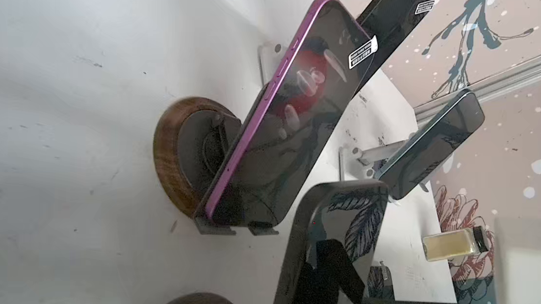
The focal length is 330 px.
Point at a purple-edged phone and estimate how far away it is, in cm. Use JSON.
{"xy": [291, 112], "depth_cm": 20.2}
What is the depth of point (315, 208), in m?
0.115
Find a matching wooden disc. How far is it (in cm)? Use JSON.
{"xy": [168, 148], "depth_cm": 21.8}
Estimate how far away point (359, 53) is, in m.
0.222
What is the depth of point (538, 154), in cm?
75.5
